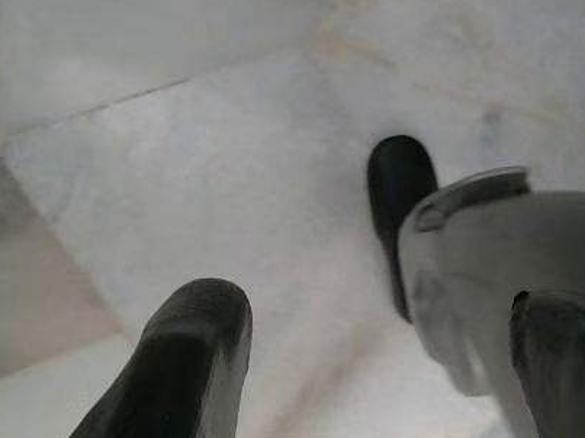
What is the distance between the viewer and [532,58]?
1.927 feet

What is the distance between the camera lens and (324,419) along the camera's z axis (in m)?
0.640

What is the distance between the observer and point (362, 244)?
2.024 ft

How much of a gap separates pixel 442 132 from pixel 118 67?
0.336 meters

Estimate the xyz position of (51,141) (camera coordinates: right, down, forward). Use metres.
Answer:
(-0.248, -0.079, 0.625)

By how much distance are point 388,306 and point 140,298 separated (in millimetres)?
266

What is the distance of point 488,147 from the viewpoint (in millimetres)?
599

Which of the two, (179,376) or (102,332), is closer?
(179,376)

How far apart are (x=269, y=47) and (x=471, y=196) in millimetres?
390

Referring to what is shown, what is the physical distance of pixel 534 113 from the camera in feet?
1.944

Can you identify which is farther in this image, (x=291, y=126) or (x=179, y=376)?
(x=291, y=126)

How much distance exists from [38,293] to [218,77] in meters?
0.300

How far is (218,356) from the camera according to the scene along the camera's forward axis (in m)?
0.074

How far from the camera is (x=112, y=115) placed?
0.619 m

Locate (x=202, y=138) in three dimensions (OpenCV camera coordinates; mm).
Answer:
(-92, -82, 616)

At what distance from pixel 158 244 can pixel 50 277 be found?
124 millimetres

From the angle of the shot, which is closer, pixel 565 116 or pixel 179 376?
pixel 179 376

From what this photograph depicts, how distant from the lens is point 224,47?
0.606 metres

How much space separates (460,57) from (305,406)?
405mm

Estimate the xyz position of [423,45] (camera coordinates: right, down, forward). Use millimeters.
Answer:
(132, -174, 593)

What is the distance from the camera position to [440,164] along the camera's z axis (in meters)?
0.604
